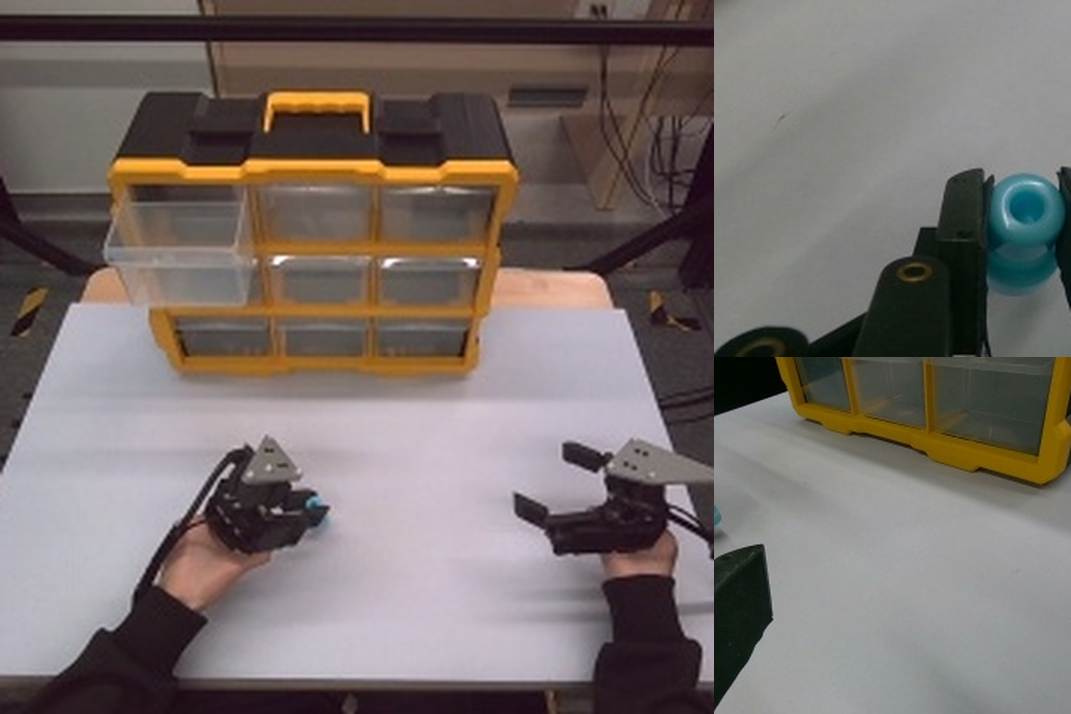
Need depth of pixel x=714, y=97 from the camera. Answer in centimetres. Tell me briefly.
Somewhere near 18.3 centimeters.
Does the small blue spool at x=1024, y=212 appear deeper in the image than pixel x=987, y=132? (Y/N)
N
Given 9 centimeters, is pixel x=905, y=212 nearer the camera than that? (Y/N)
N
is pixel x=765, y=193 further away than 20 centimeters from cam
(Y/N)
N
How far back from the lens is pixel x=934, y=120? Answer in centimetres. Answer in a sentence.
It's about 16.7 centimeters away.
